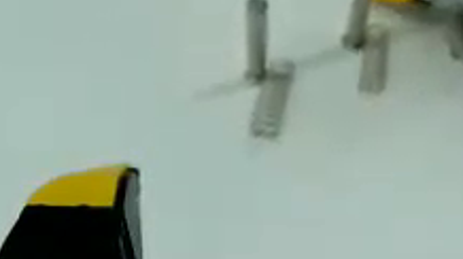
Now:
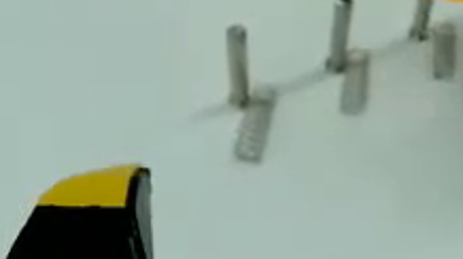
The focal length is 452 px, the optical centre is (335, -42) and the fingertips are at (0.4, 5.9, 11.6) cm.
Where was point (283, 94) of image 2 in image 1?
[301, 69]
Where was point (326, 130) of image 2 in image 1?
[342, 108]
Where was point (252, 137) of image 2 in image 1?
[268, 112]
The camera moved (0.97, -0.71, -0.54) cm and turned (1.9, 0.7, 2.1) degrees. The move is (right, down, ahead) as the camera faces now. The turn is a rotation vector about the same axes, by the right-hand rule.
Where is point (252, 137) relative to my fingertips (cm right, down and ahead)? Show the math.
In image 1: (268, 112)
Lens distortion: too large to triangulate
Estimated depth ≈ 24.8 cm
Right of the camera ≈ -4.9 cm
Down from the camera ≈ 10.5 cm
From the fingertips = (right, down, depth) - fingertips = (-4.9, 10.5, 24.8) - (0.4, 5.9, 11.6) = (-5.3, 4.6, 13.2) cm
Between the fingers? no
